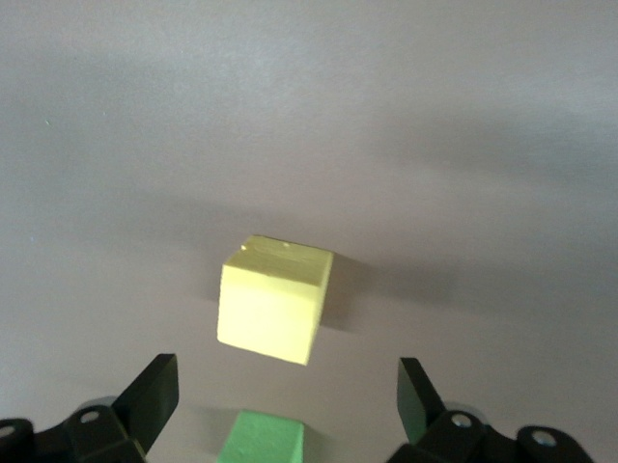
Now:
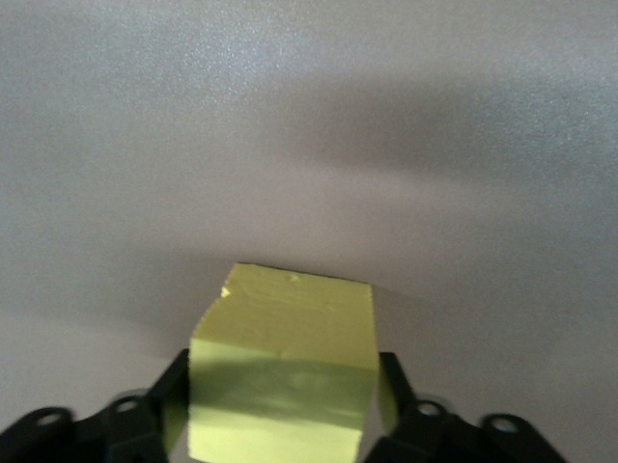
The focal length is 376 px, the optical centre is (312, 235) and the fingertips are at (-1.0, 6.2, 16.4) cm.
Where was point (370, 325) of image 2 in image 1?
[325, 269]
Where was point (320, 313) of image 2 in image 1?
[296, 262]
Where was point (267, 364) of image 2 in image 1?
[262, 278]
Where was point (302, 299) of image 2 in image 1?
[288, 255]
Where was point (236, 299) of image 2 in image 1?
[249, 251]
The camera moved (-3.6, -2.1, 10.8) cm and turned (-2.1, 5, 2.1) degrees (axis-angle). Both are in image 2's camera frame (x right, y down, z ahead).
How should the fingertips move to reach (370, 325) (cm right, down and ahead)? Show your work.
Match in image 1: (325, 269)
Lens distortion: small
Corrected for the turn = (325, 269) rotated by (2.1, -5, -2.1) degrees = (293, 255)
Parallax in x = 293 - 370 = -77 px
Pixels from centre = 293 - 312 = -19 px
Depth = (focal length * move right - pixels from centre * move ahead) / parallax = (376 * (-3.6) - (-19) * 10.8) / (-77) = (-1353.6 - (-205.2)) / (-77) = -1148.4 / (-77) = 14.9 cm
Right of the camera = (x - centre x) * depth / focal length = (370 - 312) * 14.9 / 376 = 2.3 cm
Down from the camera = (y - centre y) * depth / focal length = (325 - 235) * 14.9 / 376 = 3.6 cm
Offset = (right, down, depth) - fingertips = (2.3, 3.6, 14.9) - (-1.0, 6.2, 16.4) = (3.3, -2.6, -1.5) cm
Between the fingers? no
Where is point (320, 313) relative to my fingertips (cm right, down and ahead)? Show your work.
Match in image 1: (296, 262)
Lens distortion: small
Corrected for the turn = (296, 262) rotated by (2.1, -5, -2.1) degrees = (264, 249)
Parallax in y = 249 - 313 = -64 px
Pixels from centre = 249 - 235 = 14 px
Depth = (focal length * move down - pixels from centre * move ahead) / parallax = (376 * (-2.1) - 14 * 10.8) / (-64) = (-789.6 - 151.2) / (-64) = -940.8 / (-64) = 14.7 cm
Right of the camera = (x - centre x) * depth / focal length = (320 - 312) * 14.7 / 376 = 0.3 cm
Down from the camera = (y - centre y) * depth / focal length = (313 - 235) * 14.7 / 376 = 3.0 cm
Offset = (right, down, depth) - fingertips = (0.3, 3.0, 14.7) - (-1.0, 6.2, 16.4) = (1.3, -3.2, -1.7) cm
Between the fingers? no
